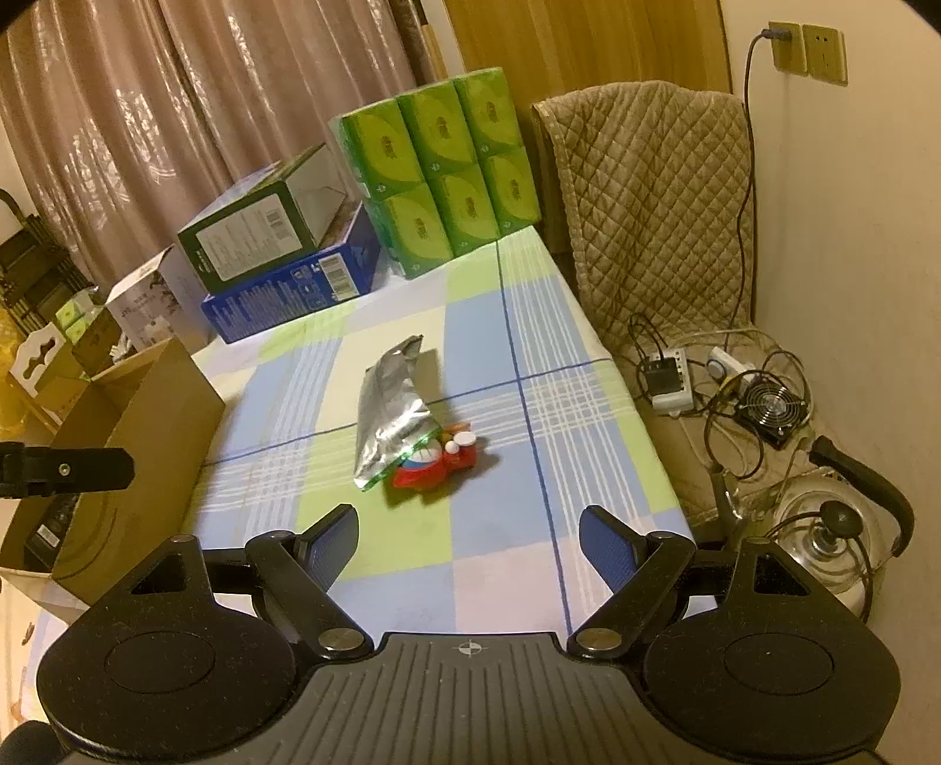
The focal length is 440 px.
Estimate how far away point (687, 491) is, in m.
0.618
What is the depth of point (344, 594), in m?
0.310
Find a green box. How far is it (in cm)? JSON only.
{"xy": [462, 198], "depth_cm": 59.0}
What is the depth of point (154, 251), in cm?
142.9
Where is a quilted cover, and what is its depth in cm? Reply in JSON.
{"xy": [651, 160], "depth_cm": 62.7}
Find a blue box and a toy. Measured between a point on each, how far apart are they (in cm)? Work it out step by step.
Blue box: at (334, 275), depth ≈ 60.6 cm
Toy: at (449, 452), depth ≈ 33.6 cm
Difference across the image ≈ 29.2 cm
Depth difference = 60.6 − 33.6 = 27.0 cm
Total distance = √(difference across the image² + depth difference²) = √(29.2² + 27.0²) = 39.8 cm
